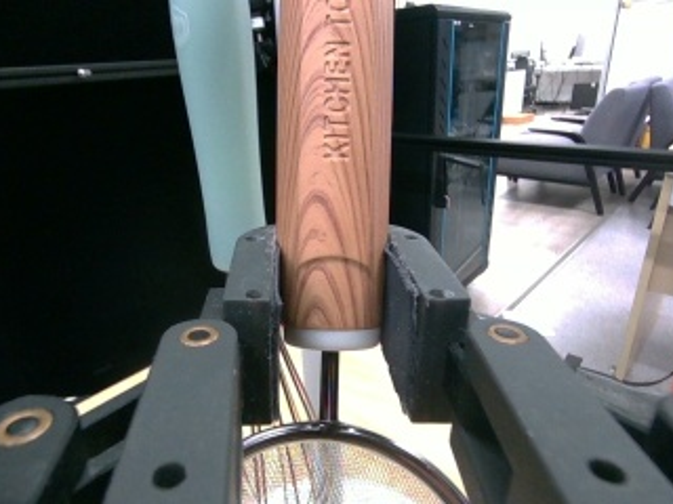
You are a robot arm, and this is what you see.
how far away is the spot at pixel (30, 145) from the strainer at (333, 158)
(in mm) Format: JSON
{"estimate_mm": 1165}
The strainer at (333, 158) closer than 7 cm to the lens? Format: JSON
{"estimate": false}
